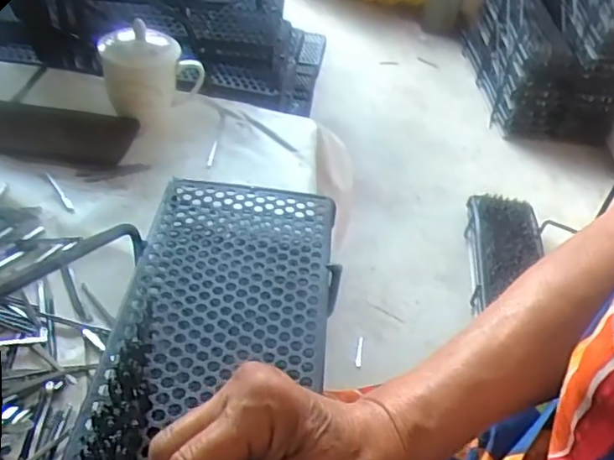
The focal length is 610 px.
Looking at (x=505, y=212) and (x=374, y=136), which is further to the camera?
(x=374, y=136)

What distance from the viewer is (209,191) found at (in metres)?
0.540

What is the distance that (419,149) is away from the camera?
1827mm

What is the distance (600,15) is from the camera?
66.68 inches

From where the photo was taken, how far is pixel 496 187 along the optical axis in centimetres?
173.6

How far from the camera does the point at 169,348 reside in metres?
0.413

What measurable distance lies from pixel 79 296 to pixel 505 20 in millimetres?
1944

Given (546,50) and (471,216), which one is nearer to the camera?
(471,216)

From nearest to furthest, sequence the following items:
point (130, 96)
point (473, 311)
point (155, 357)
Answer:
point (155, 357), point (130, 96), point (473, 311)

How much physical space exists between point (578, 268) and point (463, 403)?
0.333ft

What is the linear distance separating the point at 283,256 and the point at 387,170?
126.7cm

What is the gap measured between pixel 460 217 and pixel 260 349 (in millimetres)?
1248

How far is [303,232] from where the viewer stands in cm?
51.1

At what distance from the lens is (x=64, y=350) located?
484mm

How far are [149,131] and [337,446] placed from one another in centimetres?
52.7

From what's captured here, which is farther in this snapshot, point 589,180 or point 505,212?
point 589,180

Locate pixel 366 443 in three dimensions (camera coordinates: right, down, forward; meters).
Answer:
(0.026, 0.095, 0.274)

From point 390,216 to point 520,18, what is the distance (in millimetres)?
994

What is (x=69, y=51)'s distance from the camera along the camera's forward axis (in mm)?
829

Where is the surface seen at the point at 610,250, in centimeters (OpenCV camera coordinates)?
(16.2, 1.1, 32.8)

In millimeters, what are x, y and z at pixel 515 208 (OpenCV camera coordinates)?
(498, -51, 1464)

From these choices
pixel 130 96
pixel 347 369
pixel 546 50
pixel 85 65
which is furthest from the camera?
pixel 546 50

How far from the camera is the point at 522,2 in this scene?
2050 millimetres
